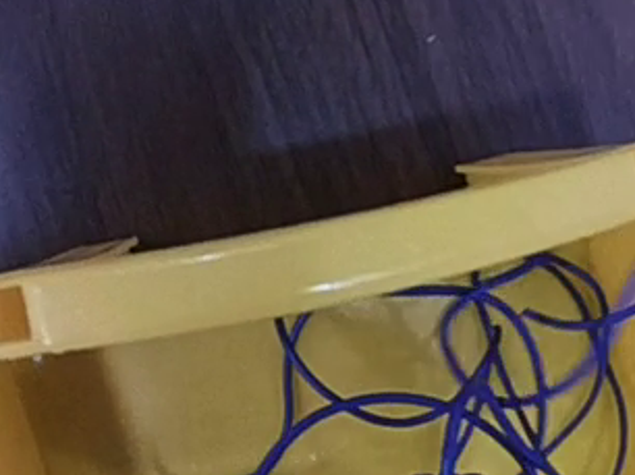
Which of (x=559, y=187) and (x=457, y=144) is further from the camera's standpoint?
(x=457, y=144)

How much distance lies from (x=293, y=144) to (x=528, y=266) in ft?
0.208

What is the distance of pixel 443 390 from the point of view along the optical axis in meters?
0.167

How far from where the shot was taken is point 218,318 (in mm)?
84

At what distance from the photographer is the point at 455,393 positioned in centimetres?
16.6

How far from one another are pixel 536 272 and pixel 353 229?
9.6cm

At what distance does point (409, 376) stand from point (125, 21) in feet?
0.349

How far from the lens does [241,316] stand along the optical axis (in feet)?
0.276

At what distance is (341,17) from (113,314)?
0.339 ft

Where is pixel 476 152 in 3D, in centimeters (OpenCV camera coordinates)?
(3.8, -2.0, 16.7)

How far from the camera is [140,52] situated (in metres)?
0.156

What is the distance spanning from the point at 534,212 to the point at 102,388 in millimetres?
113

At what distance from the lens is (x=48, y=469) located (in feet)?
0.518

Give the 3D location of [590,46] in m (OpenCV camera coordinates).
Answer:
(0.071, -0.049, 0.168)

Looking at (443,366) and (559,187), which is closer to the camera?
(559,187)

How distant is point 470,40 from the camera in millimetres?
164

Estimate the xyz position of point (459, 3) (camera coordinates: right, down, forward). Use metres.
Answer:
(0.034, -0.057, 0.163)

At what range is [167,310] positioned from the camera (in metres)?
0.083

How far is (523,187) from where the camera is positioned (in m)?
0.087

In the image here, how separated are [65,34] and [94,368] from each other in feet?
0.251
